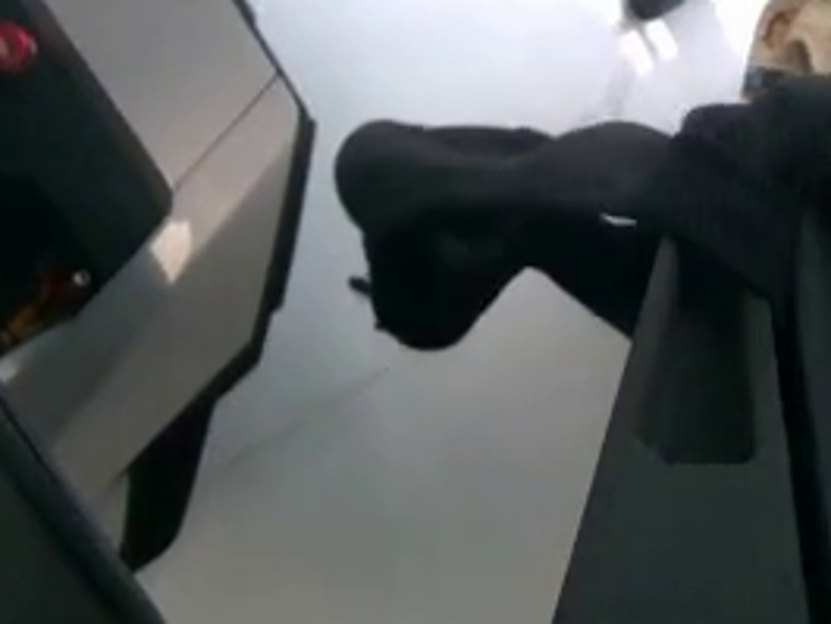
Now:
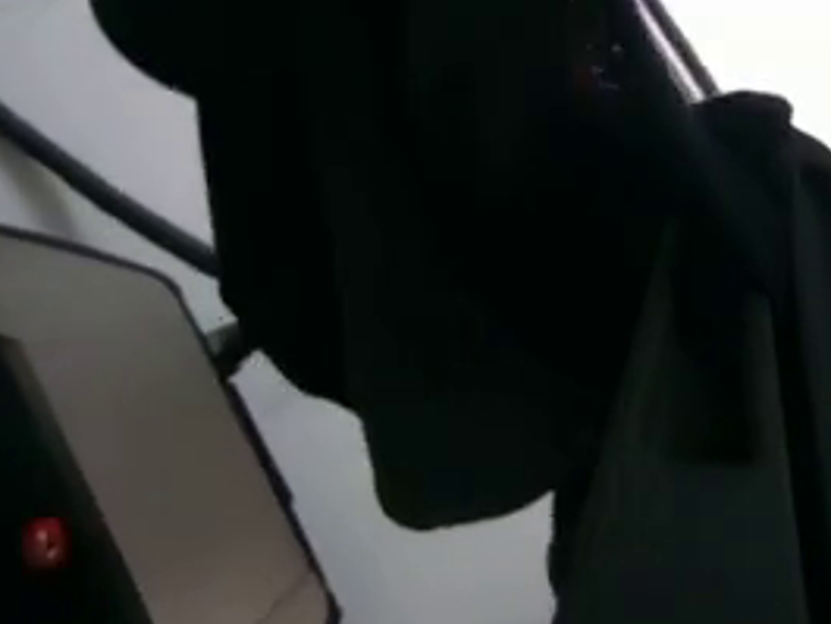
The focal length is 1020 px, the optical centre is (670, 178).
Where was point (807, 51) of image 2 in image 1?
out of view
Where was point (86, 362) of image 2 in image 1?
out of view
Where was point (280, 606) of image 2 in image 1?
[251, 112]
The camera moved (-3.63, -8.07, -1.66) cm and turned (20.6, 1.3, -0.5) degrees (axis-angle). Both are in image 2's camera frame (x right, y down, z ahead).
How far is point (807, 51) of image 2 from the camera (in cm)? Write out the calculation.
Match in image 1: out of view, so can't triangulate
Depth by eye ~ 120.0 cm
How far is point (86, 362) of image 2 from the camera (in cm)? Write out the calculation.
Match in image 1: out of view, so can't triangulate
Depth by eye ~ 60.9 cm
